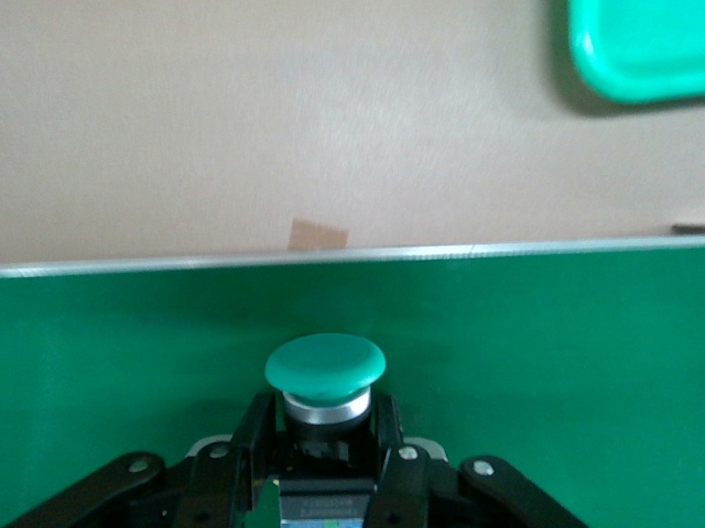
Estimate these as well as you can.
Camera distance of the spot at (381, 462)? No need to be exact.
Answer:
Estimated at 0.12 meters.
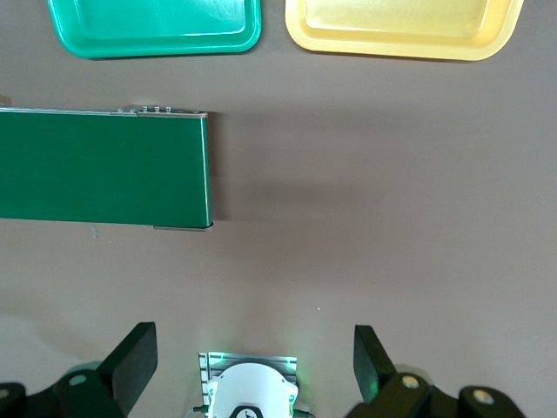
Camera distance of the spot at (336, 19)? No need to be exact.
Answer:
Estimated at 0.41 meters.
